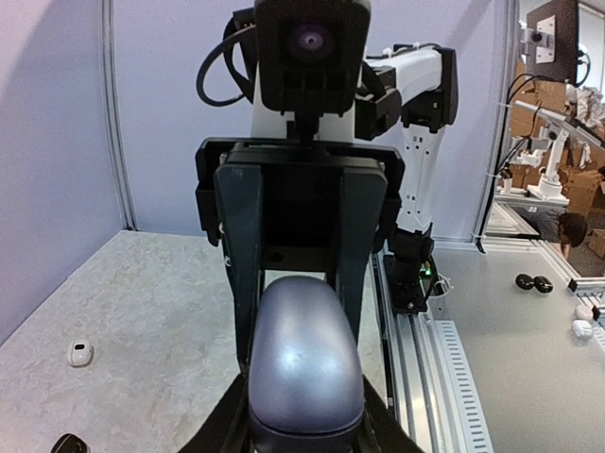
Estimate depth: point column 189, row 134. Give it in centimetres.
Close to 78.6cm.
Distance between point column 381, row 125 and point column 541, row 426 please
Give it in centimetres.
I get 48.1cm.
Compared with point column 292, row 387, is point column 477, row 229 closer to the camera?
no
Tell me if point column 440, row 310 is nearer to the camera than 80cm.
yes
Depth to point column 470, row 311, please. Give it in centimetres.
Depth: 55.8cm.
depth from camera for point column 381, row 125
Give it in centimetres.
Approximately 24.7cm.
